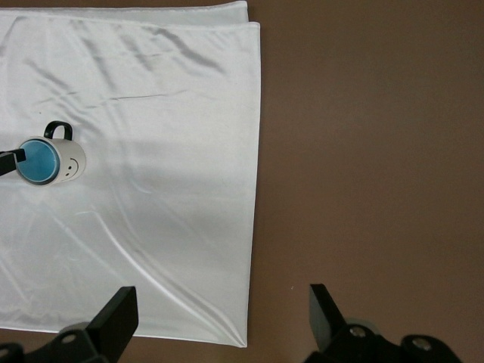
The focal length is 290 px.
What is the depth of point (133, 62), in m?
0.581
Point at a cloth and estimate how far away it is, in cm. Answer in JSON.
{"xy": [155, 87], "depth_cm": 58.6}
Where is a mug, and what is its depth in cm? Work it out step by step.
Location: (56, 160)
Endpoints: (38, 136), (61, 182)
Apparent size = √((61 − 38)² + (182 − 136)²) = 51 px
Real size ≈ 9.0 cm
Distance = focal length × real size ÷ apparent size = 290 × 9.0 ÷ 51 = 51.2 cm
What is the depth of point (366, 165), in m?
0.582
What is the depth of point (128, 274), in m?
0.650
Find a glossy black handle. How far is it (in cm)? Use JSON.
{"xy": [53, 125], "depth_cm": 54.8}
